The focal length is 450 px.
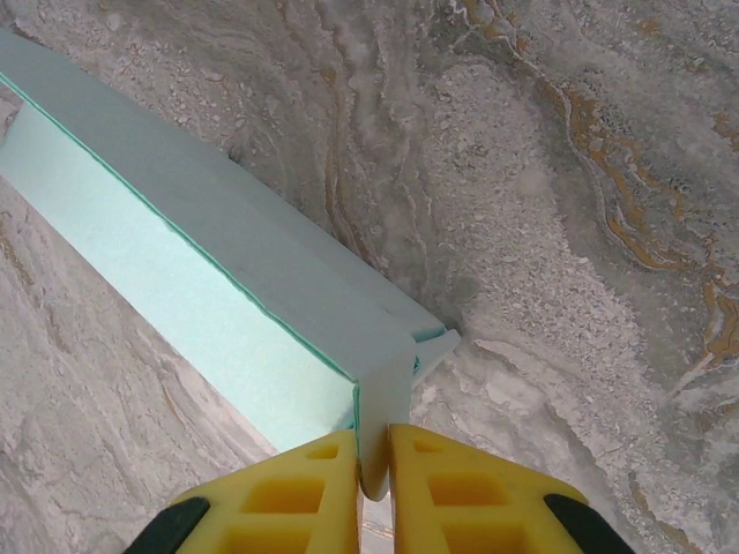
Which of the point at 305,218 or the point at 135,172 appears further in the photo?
the point at 305,218

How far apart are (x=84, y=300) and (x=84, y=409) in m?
0.068

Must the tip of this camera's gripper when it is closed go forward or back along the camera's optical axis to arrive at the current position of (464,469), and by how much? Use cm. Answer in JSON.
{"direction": "back", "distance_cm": 2.2}

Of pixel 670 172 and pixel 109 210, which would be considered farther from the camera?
pixel 670 172

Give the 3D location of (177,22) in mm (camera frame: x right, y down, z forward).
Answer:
(-111, -146, 255)

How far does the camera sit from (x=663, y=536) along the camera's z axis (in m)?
0.180

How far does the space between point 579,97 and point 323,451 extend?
0.592 ft

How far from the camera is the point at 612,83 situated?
0.185 metres

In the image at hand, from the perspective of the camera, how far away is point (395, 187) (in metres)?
0.215

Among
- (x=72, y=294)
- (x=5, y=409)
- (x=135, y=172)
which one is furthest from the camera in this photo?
(x=5, y=409)

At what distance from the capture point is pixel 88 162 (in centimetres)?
12.6

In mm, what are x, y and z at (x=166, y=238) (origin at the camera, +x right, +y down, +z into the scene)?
(-52, -10, 115)

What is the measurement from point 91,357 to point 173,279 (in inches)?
8.12

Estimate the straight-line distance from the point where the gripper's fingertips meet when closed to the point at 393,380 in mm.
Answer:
14

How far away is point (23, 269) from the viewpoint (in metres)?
0.296

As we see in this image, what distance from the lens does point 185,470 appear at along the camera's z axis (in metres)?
0.255

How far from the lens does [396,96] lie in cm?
21.4

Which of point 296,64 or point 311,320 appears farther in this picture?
point 296,64

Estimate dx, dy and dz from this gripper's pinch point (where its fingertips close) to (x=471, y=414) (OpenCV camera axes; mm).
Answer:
(44, 27, 110)

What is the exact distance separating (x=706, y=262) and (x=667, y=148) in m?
0.048

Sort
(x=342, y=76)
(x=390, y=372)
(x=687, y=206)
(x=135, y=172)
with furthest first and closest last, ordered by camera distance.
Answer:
(x=342, y=76)
(x=687, y=206)
(x=135, y=172)
(x=390, y=372)

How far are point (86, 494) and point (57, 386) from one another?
0.071 m

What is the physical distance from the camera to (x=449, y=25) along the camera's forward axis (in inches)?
8.11

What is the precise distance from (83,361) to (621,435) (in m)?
0.299

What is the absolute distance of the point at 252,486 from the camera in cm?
6.9

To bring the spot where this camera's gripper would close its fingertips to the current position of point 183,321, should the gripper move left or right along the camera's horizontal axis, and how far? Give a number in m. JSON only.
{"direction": "left", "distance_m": 0.051}

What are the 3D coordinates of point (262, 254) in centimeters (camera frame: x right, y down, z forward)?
(-2.8, -0.6, 11.6)
